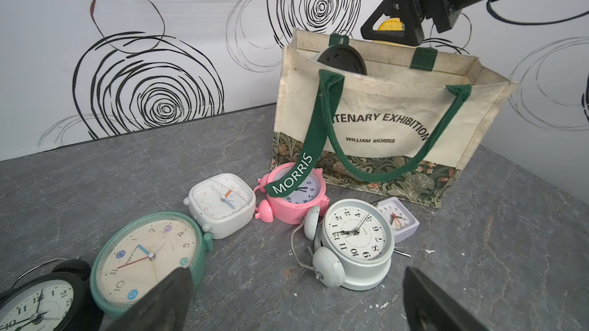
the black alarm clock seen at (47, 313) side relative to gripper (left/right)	left
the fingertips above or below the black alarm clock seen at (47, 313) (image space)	above
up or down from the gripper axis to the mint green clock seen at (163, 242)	down
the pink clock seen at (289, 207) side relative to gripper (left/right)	left
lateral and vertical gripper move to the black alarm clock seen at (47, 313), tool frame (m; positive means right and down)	-0.260, 0.165
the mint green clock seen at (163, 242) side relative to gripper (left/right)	left
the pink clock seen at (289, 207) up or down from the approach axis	down
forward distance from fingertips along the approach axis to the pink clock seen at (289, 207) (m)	0.221
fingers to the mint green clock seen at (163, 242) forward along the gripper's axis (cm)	16.2
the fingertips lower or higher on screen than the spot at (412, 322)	higher
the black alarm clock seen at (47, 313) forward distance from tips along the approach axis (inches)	3.0
